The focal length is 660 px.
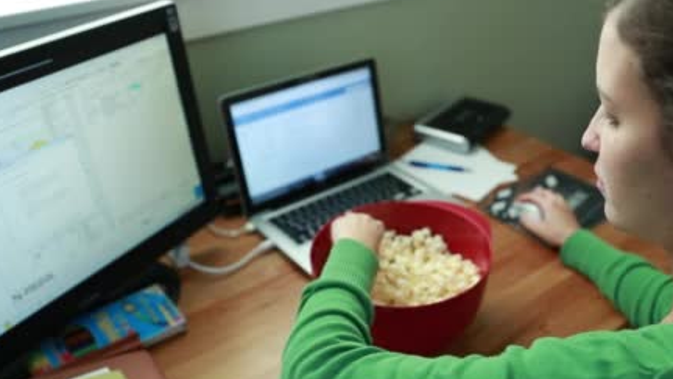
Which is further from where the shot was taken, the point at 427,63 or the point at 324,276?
the point at 427,63

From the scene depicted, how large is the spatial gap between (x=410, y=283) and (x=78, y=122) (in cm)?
46

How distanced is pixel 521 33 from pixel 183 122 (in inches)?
39.7

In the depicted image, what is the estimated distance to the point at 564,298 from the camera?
0.92 m

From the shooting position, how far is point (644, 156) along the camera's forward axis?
1.88ft

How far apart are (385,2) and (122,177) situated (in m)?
0.70

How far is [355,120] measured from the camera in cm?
121

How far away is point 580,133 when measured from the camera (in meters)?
1.99

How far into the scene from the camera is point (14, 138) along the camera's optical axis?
0.77 m

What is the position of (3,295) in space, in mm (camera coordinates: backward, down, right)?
(-786, 122, -379)

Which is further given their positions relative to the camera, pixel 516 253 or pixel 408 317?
pixel 516 253

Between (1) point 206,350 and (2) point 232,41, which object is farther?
(2) point 232,41

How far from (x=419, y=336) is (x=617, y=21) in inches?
16.4

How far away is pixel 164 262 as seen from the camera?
3.48ft

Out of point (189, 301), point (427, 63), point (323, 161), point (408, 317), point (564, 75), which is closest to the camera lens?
point (408, 317)

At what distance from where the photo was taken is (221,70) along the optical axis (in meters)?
1.21

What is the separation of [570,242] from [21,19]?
0.85m

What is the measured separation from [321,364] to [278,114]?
0.55 meters

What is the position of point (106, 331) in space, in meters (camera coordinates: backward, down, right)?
(-0.89, 0.19, -0.30)

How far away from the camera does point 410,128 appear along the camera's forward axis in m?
1.42

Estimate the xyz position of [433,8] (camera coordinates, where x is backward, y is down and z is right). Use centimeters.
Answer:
(-144, -39, 21)

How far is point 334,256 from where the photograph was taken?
0.81 metres

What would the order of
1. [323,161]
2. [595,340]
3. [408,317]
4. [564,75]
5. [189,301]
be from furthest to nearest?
[564,75] > [323,161] > [189,301] > [408,317] > [595,340]
